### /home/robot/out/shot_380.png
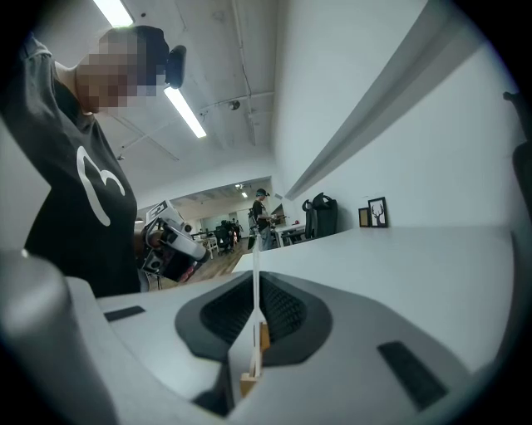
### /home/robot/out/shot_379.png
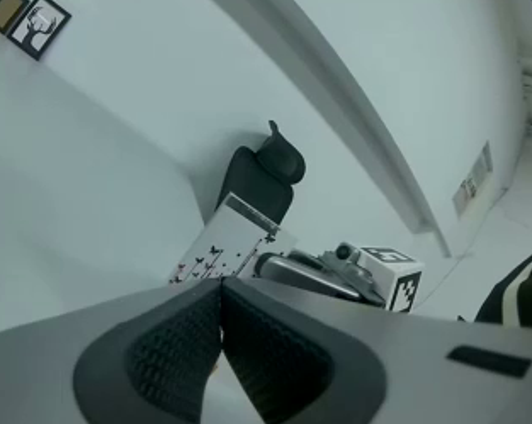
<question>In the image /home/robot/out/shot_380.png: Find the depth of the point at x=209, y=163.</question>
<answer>Maybe 2.97 m.</answer>
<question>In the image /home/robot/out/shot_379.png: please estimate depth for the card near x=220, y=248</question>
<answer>The depth is 0.21 m.</answer>
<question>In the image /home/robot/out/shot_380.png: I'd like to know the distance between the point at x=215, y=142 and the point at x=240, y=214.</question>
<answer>I get 2.34 m.</answer>
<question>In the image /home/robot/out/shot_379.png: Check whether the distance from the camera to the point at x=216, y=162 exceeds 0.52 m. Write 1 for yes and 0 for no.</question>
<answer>1</answer>
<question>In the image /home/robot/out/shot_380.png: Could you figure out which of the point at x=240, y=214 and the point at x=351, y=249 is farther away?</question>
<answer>I'd go with the point at x=240, y=214.</answer>
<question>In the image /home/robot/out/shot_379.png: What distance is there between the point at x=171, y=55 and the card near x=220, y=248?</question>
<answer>About 0.81 m, straight-line.</answer>
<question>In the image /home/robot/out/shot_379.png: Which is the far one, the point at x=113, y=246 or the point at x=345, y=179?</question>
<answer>I'd go with the point at x=345, y=179.</answer>
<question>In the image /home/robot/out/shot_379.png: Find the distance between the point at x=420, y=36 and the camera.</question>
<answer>About 0.92 m.</answer>
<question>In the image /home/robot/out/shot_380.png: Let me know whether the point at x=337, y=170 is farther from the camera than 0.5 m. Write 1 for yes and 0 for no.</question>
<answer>1</answer>
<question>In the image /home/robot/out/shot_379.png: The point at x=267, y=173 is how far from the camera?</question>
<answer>It's roughly 0.95 m from the lens.</answer>
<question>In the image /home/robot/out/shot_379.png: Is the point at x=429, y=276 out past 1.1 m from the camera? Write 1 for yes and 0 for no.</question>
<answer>1</answer>
